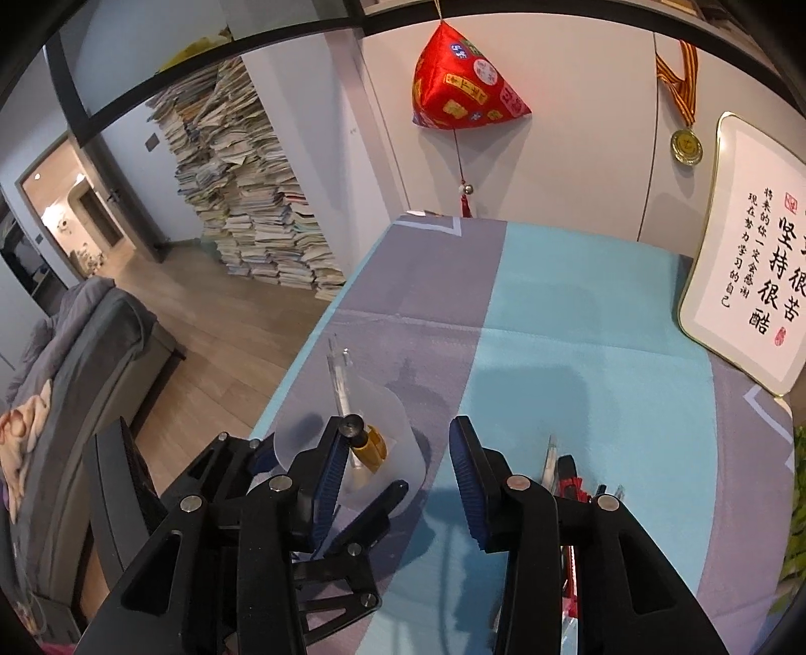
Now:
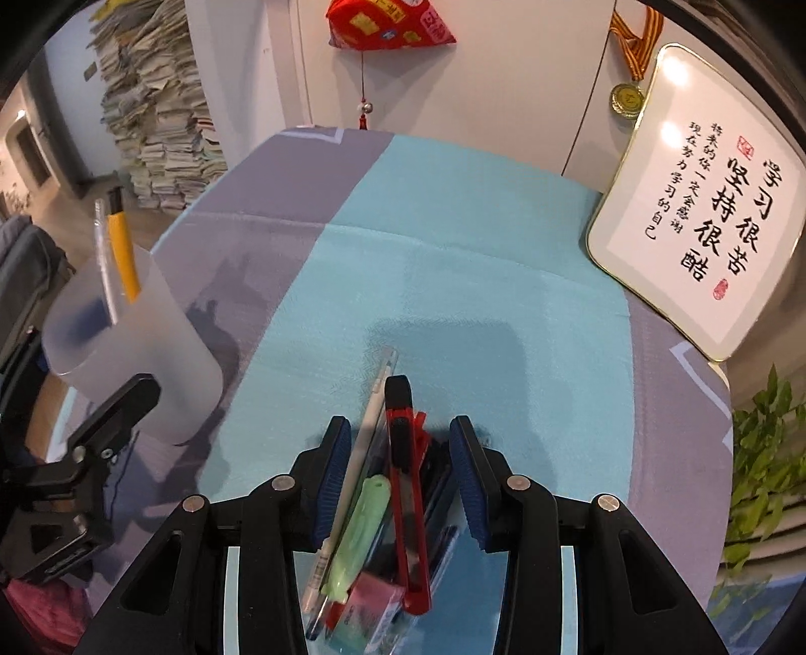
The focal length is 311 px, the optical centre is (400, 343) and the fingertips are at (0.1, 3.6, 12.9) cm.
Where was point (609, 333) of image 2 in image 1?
[699, 395]
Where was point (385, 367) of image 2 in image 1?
[553, 448]
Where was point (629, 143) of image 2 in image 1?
[705, 223]
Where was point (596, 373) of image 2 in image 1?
[691, 431]
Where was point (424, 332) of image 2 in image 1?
[570, 418]
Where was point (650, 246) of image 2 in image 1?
[726, 313]
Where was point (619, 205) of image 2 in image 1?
[701, 284]
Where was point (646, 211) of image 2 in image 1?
[721, 285]
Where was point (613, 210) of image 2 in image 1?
[697, 289]
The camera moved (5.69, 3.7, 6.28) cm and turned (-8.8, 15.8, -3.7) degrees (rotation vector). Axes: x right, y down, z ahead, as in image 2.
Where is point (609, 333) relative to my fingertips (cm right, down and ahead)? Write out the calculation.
Same point in image 1: (699, 395)
Lens distortion: too large to triangulate
Estimated depth ≈ 19.1 cm
Right of the camera ≈ 15.3 cm
Down from the camera ≈ -0.7 cm
From the fingertips = (right, down, depth) − fingertips = (15.3, -0.7, 19.1) − (0.1, 3.6, 12.9) = (15.2, -4.3, 6.2) cm
Would the fingertips close on that exact spot? no
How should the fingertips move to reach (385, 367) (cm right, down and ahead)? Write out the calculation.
Same point in image 1: (553, 448)
Lens distortion: too large to triangulate
Estimated depth ≈ 17.4 cm
Right of the camera = (x − centre x) × depth ÷ focal length = (385 − 400) × 17.4 ÷ 311 = -0.8 cm
Down from the camera = (y − centre y) × depth ÷ focal length = (367 − 343) × 17.4 ÷ 311 = 1.3 cm
From the fingertips = (right, down, depth) − fingertips = (-0.8, 1.3, 17.4) − (0.1, 3.6, 12.9) = (-0.9, -2.3, 4.5) cm
Would the fingertips close on that exact spot? no
